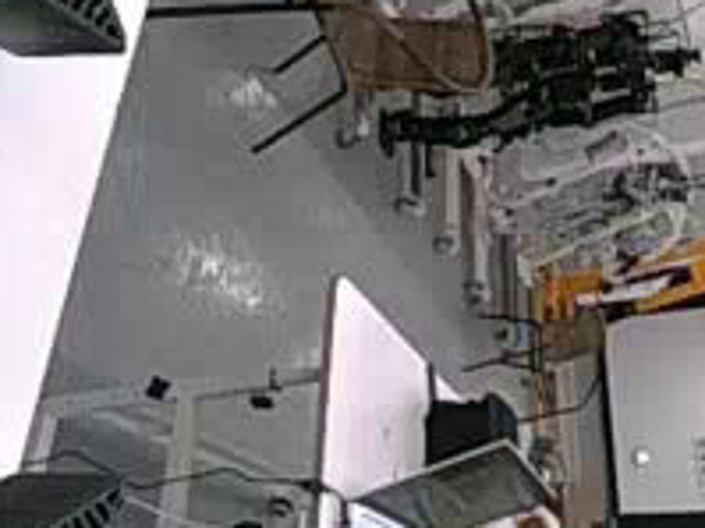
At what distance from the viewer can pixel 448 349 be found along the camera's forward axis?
4035mm

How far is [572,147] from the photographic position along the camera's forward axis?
524.4 centimetres

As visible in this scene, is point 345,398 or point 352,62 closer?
point 345,398

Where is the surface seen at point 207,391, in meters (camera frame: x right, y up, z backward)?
(-0.238, -0.211, -1.294)

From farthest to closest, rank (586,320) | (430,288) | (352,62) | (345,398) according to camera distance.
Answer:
(586,320) → (430,288) → (352,62) → (345,398)

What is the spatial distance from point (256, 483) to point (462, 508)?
1100 millimetres

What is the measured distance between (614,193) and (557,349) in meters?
1.03

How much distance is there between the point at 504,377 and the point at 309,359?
2787mm

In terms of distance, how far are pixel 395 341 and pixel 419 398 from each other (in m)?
0.14

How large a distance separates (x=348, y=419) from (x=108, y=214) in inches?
36.74

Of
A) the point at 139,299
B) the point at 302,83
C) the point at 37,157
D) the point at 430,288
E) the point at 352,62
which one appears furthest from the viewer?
the point at 430,288

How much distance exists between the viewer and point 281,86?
267.5 cm

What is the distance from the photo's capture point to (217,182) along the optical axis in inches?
87.60

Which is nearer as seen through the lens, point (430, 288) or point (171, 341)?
point (171, 341)

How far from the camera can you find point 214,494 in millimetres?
2021

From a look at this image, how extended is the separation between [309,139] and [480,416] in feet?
5.44

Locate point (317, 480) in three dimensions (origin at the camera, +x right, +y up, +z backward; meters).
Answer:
(-0.044, -0.281, -1.005)

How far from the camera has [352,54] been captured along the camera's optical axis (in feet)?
6.71

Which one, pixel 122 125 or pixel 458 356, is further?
pixel 458 356

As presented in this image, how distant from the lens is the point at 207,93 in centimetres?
223.5

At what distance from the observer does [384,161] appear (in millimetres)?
3502

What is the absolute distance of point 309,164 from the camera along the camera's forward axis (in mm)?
2797

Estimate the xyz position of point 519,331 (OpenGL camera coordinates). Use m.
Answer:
(1.192, -0.479, -5.422)
